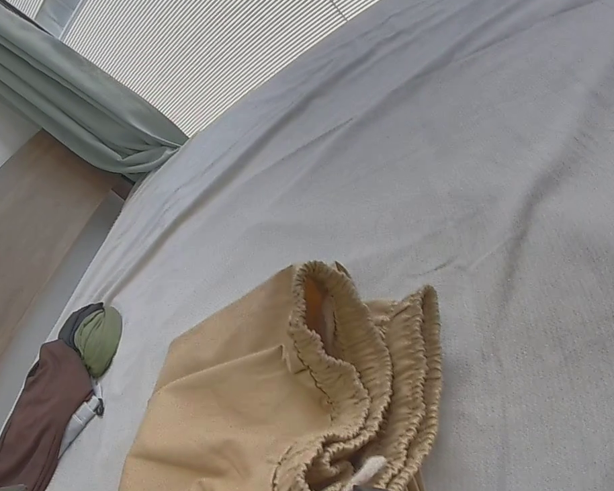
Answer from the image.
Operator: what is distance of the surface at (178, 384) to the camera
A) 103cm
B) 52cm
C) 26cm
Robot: C
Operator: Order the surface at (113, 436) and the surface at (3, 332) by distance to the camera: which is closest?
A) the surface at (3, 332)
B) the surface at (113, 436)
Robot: B
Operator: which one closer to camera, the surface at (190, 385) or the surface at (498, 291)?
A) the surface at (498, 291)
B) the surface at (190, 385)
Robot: A
